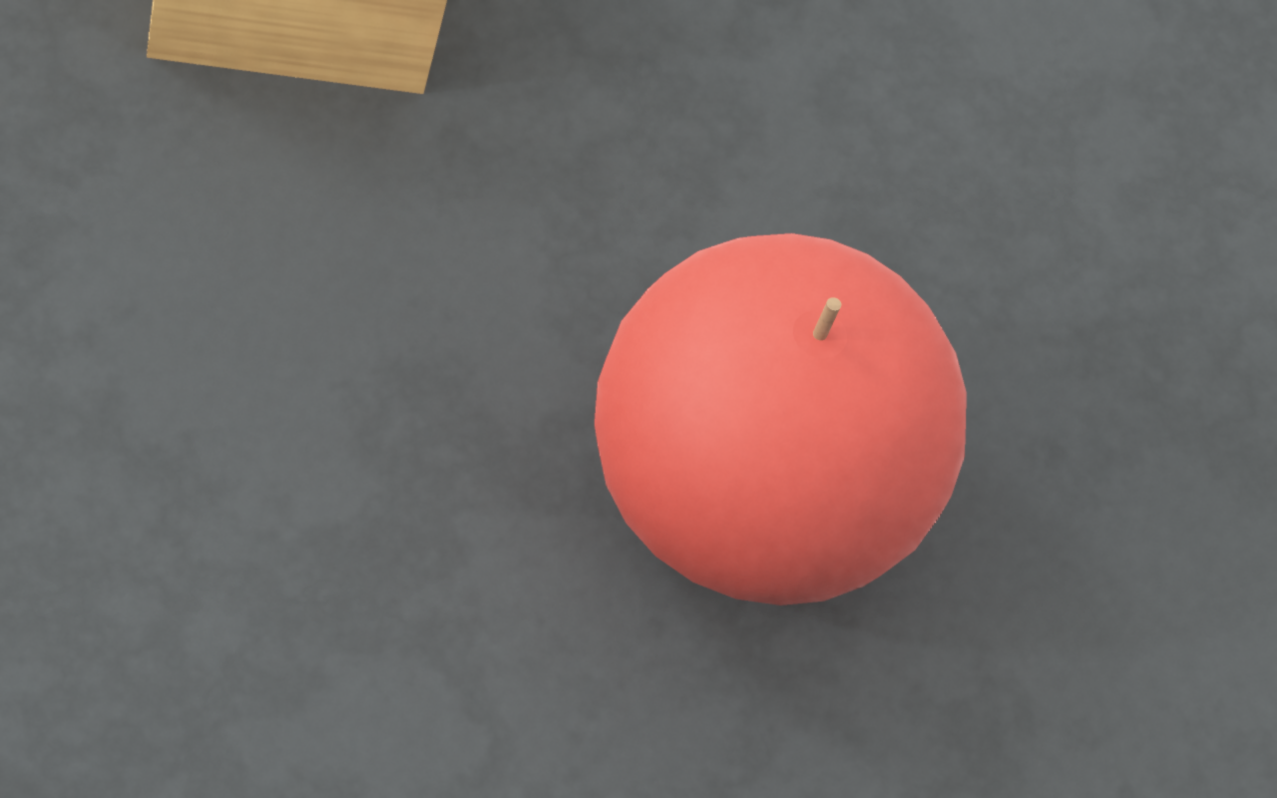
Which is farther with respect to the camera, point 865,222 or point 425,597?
point 865,222

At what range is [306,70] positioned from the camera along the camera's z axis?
0.707 metres

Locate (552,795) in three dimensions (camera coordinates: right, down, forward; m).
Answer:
(-0.015, 0.069, 0.648)

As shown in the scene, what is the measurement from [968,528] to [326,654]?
0.402 ft

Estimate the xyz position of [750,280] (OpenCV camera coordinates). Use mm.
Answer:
(19, -20, 638)

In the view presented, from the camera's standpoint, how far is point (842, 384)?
62.9 centimetres

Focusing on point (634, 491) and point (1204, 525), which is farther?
point (1204, 525)

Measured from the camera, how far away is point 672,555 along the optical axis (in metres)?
0.646

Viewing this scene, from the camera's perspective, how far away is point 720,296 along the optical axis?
637mm

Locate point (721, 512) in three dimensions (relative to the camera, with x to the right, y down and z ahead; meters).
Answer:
(0.014, 0.019, 0.631)

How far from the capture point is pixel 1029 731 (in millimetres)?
671

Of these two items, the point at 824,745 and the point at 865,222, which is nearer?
the point at 824,745

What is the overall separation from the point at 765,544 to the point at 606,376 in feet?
0.140

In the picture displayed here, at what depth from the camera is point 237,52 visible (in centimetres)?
70.3

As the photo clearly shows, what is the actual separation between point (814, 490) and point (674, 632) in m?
0.053

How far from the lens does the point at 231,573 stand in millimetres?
657

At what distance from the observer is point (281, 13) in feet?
2.269

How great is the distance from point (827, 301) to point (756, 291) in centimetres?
1.7

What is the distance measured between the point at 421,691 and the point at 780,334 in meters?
0.090

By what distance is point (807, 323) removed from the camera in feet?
2.076

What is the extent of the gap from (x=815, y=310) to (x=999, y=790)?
9.6 cm
